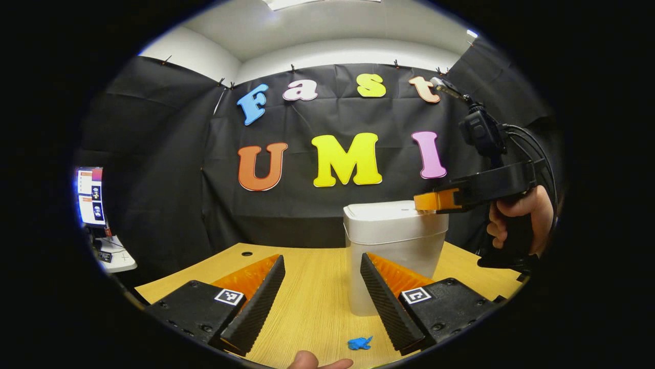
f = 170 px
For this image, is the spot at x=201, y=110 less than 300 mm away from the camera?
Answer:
No.
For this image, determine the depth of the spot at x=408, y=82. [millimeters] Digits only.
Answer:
730
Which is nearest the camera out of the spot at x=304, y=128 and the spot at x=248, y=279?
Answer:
spot at x=248, y=279
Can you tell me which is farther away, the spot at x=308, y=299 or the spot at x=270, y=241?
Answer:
spot at x=270, y=241
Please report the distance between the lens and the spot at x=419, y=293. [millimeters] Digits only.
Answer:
63
